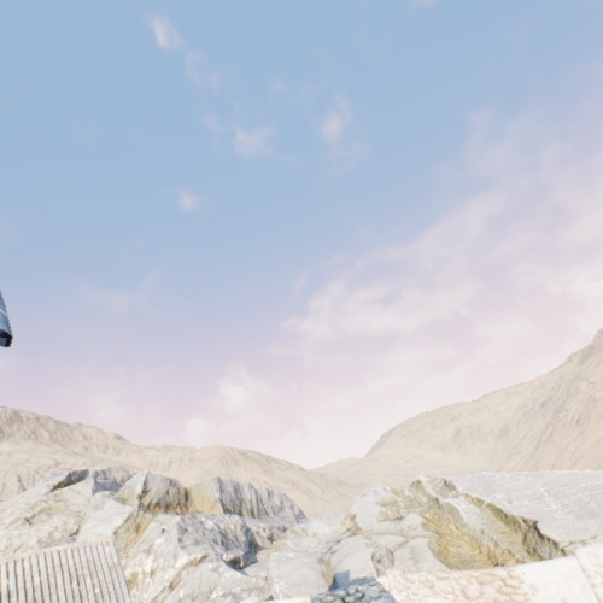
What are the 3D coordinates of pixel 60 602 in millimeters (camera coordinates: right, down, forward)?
(-6737, 8424, 9784)

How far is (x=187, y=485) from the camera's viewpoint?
247 ft

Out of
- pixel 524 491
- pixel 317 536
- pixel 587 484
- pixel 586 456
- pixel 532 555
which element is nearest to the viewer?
pixel 532 555

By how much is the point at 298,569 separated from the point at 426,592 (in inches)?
264

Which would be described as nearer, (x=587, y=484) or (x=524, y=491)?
(x=587, y=484)

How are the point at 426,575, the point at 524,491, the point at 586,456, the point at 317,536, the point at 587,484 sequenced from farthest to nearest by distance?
the point at 586,456, the point at 317,536, the point at 524,491, the point at 587,484, the point at 426,575

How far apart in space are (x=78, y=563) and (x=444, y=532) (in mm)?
15492

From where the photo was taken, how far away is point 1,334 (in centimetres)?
245

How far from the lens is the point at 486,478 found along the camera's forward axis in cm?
1951

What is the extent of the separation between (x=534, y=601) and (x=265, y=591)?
12.0m

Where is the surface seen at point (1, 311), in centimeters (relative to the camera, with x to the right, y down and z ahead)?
(-231, 9, 281)

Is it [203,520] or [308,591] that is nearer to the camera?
[308,591]

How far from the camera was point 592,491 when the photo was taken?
48.1 feet

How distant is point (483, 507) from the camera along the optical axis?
696 inches

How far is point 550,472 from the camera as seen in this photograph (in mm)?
17163

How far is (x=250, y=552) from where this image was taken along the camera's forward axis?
28.6 meters

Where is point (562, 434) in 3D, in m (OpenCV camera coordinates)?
(47.02, 24.60, 71.82)

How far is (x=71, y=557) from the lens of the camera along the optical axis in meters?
11.1

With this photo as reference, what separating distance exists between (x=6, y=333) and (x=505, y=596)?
14.6 metres

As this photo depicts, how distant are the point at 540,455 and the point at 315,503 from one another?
42.5 m

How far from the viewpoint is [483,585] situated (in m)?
11.7

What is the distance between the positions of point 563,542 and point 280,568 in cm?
1164

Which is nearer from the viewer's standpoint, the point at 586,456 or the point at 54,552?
the point at 54,552
